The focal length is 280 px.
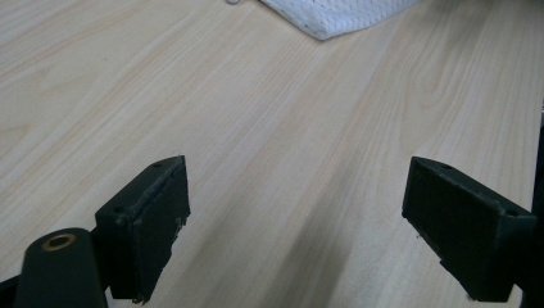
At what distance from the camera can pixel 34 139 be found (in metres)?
0.131

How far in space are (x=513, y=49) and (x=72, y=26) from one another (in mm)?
301

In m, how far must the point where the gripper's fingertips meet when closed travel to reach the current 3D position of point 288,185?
0.023

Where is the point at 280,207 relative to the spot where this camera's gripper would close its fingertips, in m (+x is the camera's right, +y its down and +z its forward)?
(-0.006, 0.017, 0.016)

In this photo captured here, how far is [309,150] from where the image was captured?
5.71 inches

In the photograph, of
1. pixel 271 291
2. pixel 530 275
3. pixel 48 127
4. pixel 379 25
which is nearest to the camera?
pixel 530 275

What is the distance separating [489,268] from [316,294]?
0.067 meters

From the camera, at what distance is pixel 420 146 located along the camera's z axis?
0.506 feet

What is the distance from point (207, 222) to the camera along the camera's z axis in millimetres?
123

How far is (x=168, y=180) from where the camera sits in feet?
0.263

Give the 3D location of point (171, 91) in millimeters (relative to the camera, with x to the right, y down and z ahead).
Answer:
(-55, -34, 152)

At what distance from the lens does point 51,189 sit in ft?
0.398

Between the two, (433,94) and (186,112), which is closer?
(186,112)

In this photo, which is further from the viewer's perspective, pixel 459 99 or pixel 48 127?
pixel 459 99

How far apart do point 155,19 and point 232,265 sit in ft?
0.511

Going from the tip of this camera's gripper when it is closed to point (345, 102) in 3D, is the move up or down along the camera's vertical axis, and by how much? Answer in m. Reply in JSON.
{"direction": "up", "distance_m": 0.038}

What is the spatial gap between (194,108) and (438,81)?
0.154 meters

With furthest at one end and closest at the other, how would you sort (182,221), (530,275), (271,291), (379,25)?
(379,25) → (271,291) → (182,221) → (530,275)

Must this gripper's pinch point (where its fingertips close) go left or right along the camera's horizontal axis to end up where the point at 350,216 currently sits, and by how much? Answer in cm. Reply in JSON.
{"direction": "right", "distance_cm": 2.8}

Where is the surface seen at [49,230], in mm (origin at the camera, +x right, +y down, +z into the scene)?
(-92, 31, 114)

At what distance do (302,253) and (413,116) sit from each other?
106 mm

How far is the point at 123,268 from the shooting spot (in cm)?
6.4

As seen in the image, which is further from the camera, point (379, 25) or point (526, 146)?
point (379, 25)

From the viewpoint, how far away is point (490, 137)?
16.3 cm

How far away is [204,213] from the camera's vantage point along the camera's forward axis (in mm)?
124

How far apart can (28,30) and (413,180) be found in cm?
21.5

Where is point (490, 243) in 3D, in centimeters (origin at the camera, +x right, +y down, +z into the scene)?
(5.1, 2.1, 6.4)
